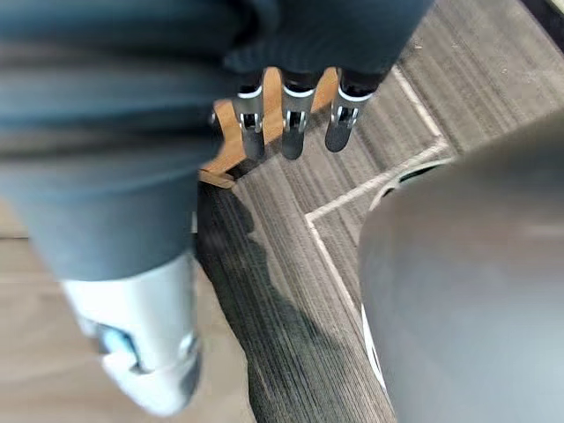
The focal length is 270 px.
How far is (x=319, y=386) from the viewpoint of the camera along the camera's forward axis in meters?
0.581

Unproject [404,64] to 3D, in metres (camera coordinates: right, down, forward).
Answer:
(0.297, -0.362, 0.611)

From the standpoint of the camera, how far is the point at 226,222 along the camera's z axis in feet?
2.332

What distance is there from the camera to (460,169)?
0.105 meters

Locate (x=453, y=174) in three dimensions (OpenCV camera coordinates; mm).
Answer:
(71, -19, 106)

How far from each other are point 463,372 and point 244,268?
0.610 metres

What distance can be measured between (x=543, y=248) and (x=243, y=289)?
25.24 inches

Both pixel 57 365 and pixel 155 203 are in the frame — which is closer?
pixel 155 203

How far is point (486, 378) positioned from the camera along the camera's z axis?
0.271 ft

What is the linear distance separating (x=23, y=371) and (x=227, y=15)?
0.385 m

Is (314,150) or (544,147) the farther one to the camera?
(314,150)

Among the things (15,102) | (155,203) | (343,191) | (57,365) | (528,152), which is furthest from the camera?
(343,191)

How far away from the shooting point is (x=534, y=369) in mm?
72

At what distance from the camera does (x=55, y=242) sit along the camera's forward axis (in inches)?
2.60

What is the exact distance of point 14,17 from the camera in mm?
38

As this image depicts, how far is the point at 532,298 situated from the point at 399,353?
0.057 m

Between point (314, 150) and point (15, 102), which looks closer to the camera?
point (15, 102)

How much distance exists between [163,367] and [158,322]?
0.153 ft

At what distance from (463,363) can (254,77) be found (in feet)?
0.413

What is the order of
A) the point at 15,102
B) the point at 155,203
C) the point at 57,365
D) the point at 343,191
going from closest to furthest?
the point at 15,102, the point at 155,203, the point at 57,365, the point at 343,191

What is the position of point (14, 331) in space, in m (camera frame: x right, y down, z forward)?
(-0.279, 0.118, 0.279)

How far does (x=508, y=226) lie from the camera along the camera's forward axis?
0.081m

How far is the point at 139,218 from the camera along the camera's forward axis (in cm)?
6.6
